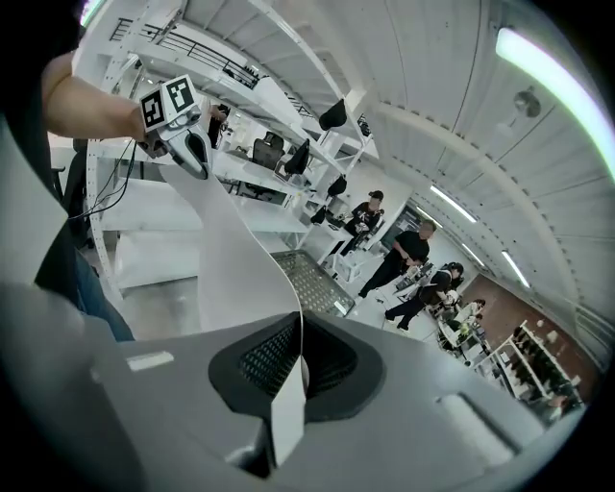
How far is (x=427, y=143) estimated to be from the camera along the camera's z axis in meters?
2.12

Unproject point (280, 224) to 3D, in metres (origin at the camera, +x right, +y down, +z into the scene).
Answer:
(-0.258, -0.189, 1.578)

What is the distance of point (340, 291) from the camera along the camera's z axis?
101.3 centimetres

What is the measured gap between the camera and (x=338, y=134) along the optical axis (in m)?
1.93

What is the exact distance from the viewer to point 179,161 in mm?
211

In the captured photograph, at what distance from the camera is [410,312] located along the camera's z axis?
2227 millimetres

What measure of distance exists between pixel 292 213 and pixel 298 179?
95.5cm

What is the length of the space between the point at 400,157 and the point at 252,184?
4.17 meters

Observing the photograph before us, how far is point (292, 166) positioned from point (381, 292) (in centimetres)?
368.8

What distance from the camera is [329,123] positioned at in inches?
39.91

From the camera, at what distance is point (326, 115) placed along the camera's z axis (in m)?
0.96

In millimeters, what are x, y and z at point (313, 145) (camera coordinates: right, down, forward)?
(84, -807, 1104)

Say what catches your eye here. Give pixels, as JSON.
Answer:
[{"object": "cloth", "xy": [231, 258]}]

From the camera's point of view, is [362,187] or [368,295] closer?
[368,295]

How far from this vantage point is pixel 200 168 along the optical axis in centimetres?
24.0

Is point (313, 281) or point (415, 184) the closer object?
point (313, 281)

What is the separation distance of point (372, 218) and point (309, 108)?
197.9 centimetres
